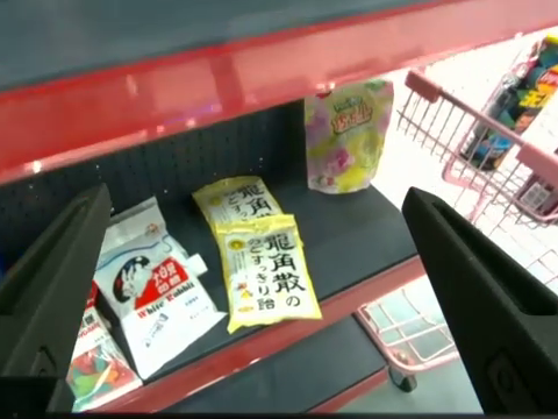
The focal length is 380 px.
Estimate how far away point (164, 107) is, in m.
0.212
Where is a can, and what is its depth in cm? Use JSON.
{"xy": [527, 91], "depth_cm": 52.3}
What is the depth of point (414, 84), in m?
0.603
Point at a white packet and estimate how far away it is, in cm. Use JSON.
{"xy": [159, 302], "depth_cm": 52.1}
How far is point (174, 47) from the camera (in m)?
0.207
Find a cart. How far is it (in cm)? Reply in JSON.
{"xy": [406, 321], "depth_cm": 96.5}
